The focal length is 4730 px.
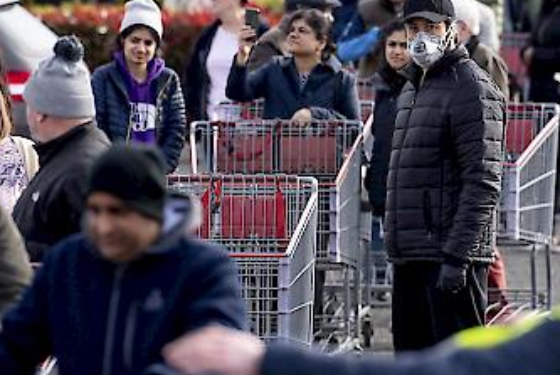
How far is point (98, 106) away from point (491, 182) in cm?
477

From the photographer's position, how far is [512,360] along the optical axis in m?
8.87

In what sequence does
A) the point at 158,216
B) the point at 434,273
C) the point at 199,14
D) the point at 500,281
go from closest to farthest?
the point at 158,216 < the point at 434,273 < the point at 500,281 < the point at 199,14

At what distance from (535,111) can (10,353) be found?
12932mm

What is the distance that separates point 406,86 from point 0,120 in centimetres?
232

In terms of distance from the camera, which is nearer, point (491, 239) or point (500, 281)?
point (491, 239)

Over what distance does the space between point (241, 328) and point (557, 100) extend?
60.4 feet

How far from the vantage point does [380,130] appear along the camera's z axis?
2138 centimetres

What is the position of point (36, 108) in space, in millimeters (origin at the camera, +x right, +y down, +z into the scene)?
(-717, -232, 13909)

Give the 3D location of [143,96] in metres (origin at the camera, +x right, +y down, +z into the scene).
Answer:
(-0.62, -0.41, 21.54)

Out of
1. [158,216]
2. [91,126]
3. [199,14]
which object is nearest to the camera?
[158,216]

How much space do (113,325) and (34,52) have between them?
17935 mm

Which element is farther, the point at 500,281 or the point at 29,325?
the point at 500,281

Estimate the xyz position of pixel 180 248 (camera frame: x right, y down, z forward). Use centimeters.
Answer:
(-22, 13, 1039)

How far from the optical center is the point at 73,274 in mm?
10441

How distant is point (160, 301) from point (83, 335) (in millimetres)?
251

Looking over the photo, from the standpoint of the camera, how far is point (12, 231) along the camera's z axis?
1198 cm

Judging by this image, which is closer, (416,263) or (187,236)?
(187,236)

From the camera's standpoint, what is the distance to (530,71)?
29001mm

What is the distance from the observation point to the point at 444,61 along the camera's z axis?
1708 cm

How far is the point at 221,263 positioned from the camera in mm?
10397

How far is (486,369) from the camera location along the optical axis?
8886mm

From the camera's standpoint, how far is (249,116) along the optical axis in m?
23.4
